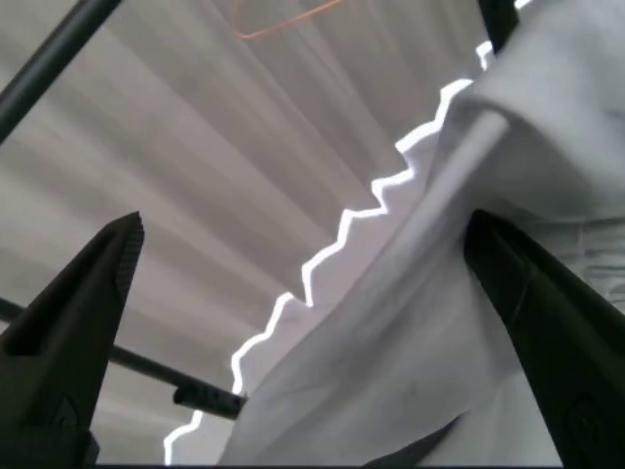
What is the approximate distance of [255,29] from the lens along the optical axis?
106.3cm

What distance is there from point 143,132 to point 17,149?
0.276 meters

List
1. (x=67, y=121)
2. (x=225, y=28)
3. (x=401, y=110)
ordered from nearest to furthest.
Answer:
(x=67, y=121)
(x=225, y=28)
(x=401, y=110)

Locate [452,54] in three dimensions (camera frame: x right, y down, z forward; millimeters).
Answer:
(489, -632, 1515)

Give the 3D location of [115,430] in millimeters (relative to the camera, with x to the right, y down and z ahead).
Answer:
(-641, 642, 1310)

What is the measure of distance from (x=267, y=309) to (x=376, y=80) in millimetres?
853

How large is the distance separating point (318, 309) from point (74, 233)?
81.0cm

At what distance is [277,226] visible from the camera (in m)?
1.376

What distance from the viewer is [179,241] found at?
1176mm

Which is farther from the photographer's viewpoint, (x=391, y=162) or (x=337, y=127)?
(x=391, y=162)

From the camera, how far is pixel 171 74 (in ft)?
3.208

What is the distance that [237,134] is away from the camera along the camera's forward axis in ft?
3.775

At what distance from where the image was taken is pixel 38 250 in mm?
949

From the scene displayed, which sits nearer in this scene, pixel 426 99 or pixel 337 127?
pixel 337 127

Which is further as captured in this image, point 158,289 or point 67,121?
point 158,289

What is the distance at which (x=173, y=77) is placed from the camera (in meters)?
0.985

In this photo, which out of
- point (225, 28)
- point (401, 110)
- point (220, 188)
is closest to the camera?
point (225, 28)

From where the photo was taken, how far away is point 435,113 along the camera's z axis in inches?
61.98

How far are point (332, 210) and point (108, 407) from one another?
97.3cm

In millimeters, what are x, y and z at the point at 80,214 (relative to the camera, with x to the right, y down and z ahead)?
(-564, -50, 974)

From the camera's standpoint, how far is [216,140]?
1118mm

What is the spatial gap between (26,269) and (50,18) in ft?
1.848

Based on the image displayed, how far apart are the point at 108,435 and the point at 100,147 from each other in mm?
941
